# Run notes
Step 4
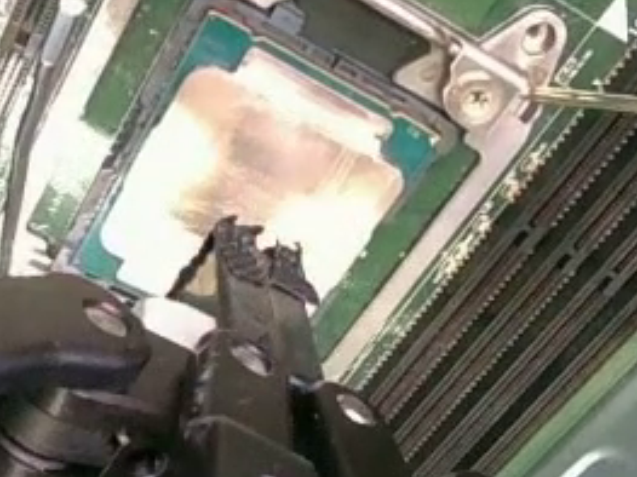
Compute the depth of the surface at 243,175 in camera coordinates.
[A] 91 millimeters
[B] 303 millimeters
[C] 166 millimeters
[C]
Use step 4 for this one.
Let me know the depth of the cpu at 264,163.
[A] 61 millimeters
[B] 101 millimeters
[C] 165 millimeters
[C]
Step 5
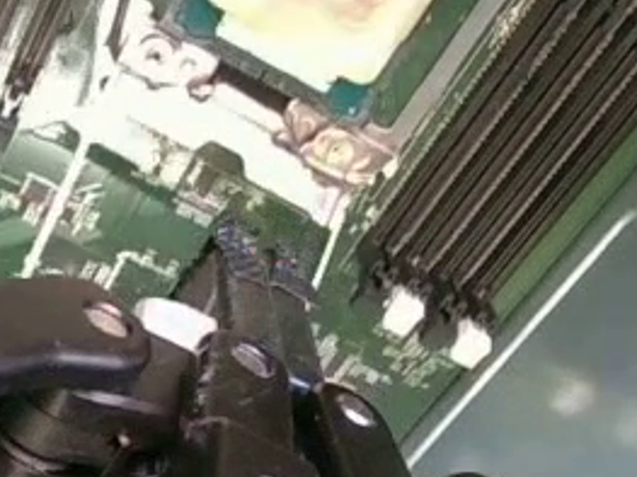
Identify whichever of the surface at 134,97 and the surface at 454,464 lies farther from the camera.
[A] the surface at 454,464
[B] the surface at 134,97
[A]
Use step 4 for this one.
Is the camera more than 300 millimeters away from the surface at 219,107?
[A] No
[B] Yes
[A]
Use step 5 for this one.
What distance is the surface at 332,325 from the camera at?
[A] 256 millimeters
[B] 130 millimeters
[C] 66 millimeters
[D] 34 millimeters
[A]
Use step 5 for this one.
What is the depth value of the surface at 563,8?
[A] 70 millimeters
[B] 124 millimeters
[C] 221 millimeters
[C]
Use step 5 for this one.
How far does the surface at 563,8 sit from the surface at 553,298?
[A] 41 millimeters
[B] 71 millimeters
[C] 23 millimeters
[B]
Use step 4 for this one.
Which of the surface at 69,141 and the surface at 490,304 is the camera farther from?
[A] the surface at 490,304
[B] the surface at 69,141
[A]
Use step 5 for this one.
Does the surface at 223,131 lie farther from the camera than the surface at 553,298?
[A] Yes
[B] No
[B]
